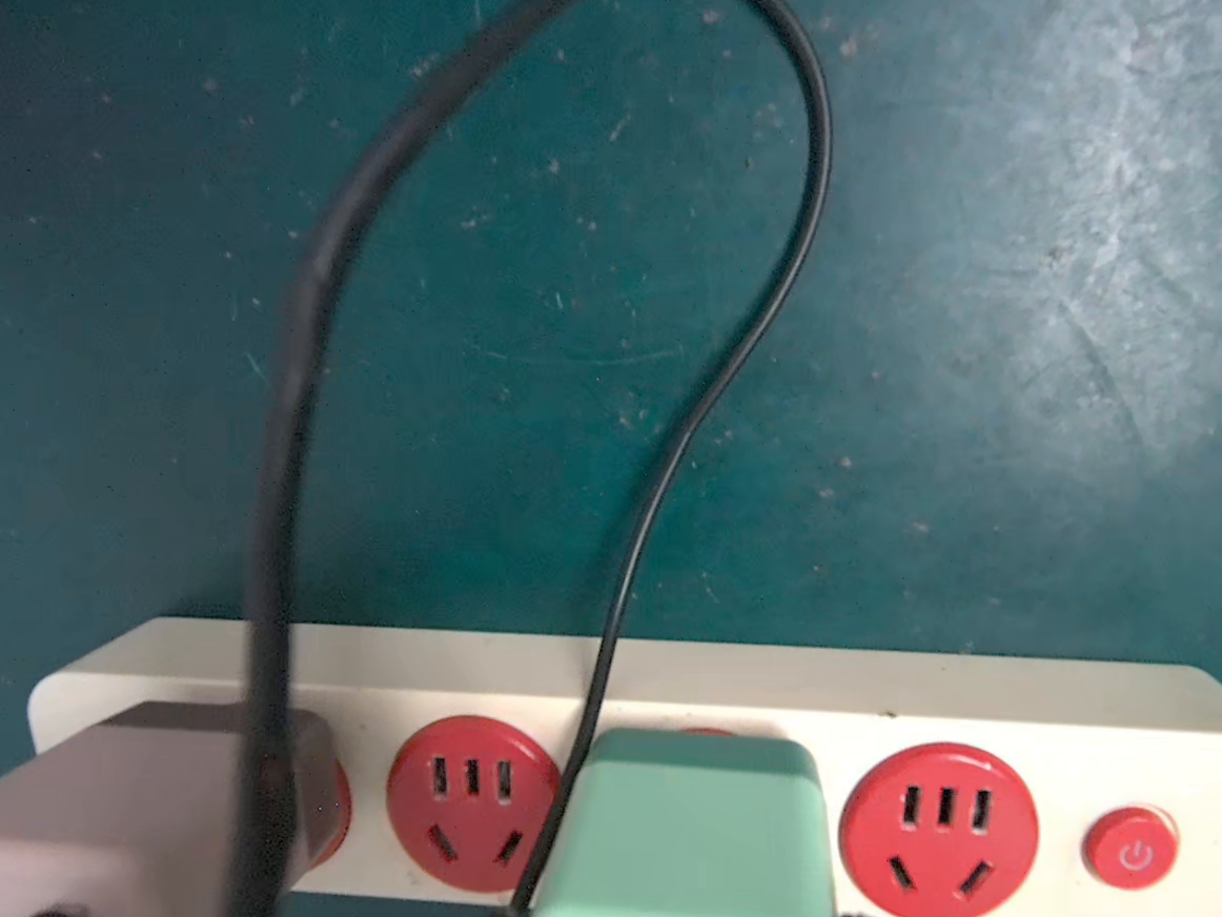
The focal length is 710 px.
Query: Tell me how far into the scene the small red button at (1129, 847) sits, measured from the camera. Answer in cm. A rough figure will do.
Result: It's 13 cm away.
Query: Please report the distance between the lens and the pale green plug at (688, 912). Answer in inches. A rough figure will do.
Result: Looks like 4 in.
